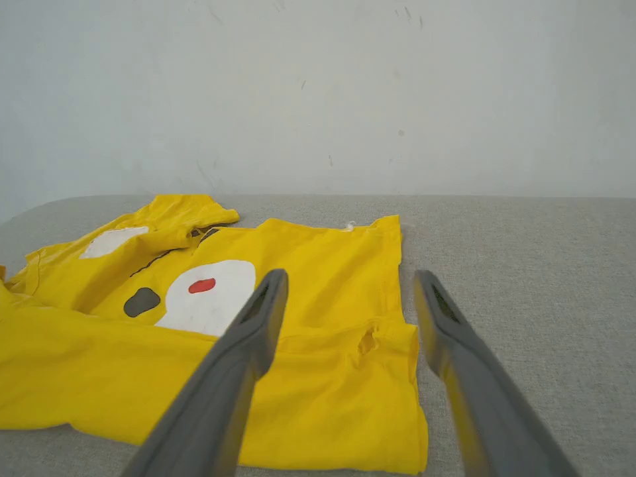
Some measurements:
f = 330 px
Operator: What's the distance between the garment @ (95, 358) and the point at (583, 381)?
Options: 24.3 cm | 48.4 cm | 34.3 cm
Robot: 34.3 cm
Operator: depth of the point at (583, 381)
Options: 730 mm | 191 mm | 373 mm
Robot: 191 mm
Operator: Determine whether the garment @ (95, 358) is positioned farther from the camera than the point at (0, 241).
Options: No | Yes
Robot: No
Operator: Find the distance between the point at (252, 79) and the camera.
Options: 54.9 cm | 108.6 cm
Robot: 54.9 cm
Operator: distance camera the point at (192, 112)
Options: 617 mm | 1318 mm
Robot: 617 mm
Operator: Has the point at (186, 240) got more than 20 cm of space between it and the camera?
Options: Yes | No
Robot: Yes
